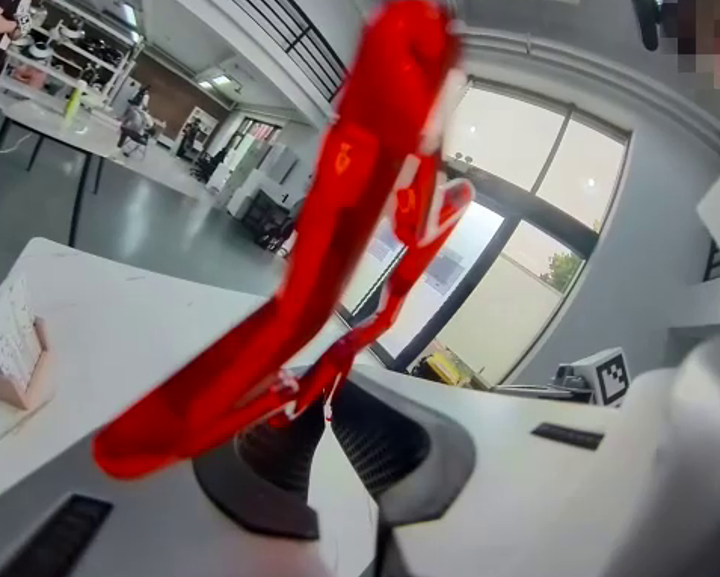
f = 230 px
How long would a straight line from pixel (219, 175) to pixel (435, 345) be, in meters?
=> 5.69
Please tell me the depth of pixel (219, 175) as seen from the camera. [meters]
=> 4.42
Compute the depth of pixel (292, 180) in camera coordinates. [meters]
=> 3.84
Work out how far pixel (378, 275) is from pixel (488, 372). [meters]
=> 1.82
